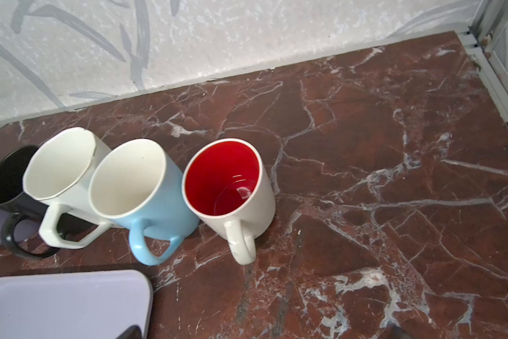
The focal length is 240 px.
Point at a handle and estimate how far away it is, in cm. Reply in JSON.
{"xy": [240, 239], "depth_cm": 22.4}
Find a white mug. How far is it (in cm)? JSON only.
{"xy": [225, 184], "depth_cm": 30.1}
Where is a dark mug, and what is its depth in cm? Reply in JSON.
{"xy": [4, 193], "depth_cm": 30.2}
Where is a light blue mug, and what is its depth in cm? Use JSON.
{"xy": [135, 187], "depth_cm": 27.7}
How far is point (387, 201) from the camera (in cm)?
27.5
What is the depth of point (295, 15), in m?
0.389
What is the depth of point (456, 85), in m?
0.319
